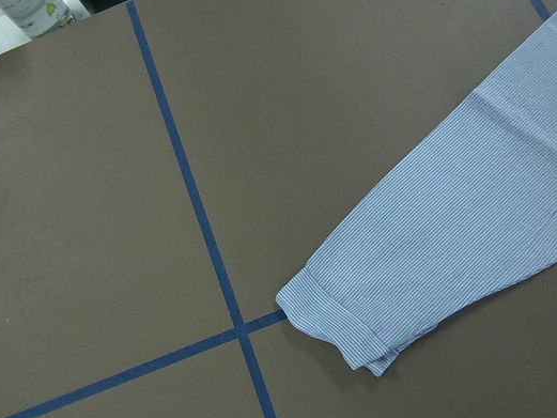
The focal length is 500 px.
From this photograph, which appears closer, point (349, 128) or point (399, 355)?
point (399, 355)

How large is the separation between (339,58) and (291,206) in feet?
0.557

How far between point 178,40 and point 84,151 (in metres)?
0.161

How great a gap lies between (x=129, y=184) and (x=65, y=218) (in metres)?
0.076

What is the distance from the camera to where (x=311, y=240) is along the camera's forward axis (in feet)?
1.580

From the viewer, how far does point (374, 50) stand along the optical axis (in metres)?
0.524

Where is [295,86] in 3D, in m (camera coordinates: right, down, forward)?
(0.018, -0.130, 0.526)

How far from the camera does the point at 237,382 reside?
456 millimetres

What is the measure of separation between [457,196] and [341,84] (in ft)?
0.536

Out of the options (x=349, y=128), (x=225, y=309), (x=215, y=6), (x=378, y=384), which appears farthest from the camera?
(x=215, y=6)

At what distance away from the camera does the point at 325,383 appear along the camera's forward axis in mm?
446

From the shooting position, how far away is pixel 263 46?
0.542m

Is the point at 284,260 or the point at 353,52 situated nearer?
the point at 284,260

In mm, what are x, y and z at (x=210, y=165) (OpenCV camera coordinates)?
(-71, -45, 515)

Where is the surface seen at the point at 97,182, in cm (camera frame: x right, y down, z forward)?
(-19.1, -2.8, 52.5)

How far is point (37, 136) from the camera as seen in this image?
1.800 ft

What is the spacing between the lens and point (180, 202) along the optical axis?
0.508 m

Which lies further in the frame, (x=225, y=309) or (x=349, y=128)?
(x=349, y=128)

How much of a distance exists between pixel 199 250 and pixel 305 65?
225mm

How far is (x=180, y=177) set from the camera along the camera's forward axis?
0.515 metres

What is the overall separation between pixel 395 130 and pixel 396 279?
14.9 cm

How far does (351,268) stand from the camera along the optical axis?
469mm

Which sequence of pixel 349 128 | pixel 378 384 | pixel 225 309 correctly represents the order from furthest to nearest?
1. pixel 349 128
2. pixel 225 309
3. pixel 378 384
